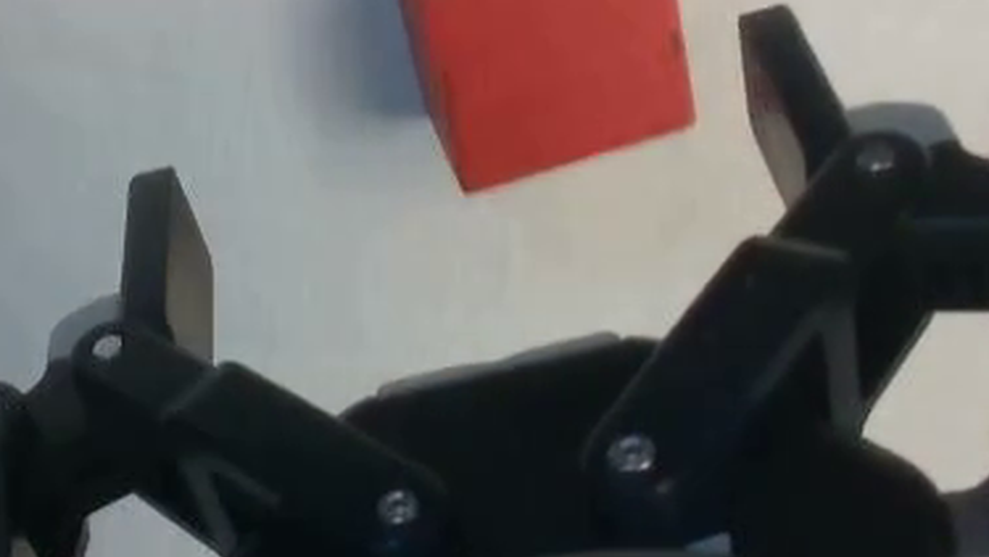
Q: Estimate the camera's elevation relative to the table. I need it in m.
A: Approx. 0.357 m
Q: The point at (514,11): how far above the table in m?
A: Approx. 0.049 m
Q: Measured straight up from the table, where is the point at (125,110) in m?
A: Approx. 0.000 m
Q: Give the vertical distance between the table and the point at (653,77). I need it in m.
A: Approx. 0.049 m
